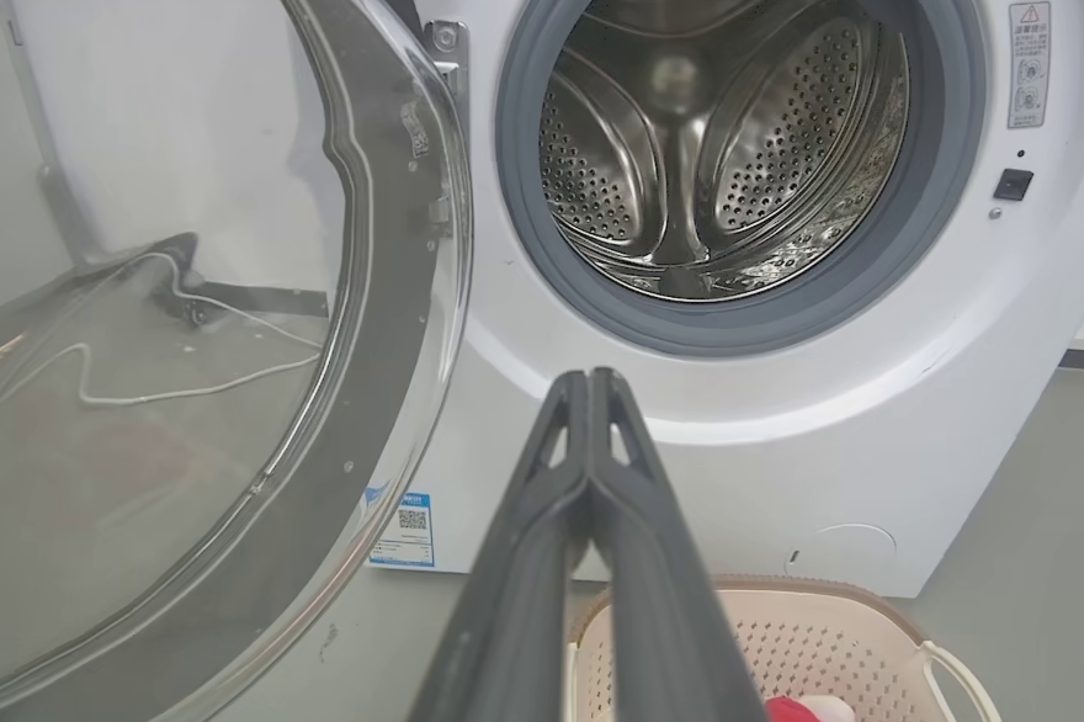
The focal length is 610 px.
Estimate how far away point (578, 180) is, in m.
0.81
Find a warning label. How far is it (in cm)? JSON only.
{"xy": [1030, 12], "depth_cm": 37.8}
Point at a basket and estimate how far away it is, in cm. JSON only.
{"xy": [828, 641], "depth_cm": 54.4}
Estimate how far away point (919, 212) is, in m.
0.45
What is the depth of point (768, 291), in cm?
52.7
